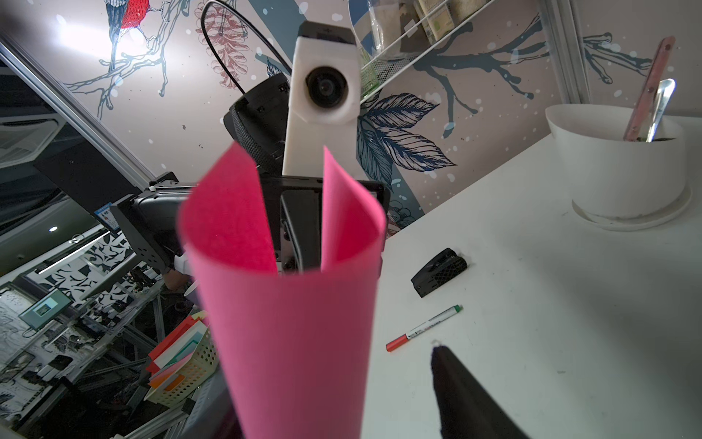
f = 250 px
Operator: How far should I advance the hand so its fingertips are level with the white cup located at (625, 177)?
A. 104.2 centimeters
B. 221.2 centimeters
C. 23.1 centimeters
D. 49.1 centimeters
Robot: C
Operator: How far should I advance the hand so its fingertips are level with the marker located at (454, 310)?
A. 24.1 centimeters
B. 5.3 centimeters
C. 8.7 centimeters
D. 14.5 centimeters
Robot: A
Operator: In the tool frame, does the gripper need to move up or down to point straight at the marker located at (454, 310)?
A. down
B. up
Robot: A
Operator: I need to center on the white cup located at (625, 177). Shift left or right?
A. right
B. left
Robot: A
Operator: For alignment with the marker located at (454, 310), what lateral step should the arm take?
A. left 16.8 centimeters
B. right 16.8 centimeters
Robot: B
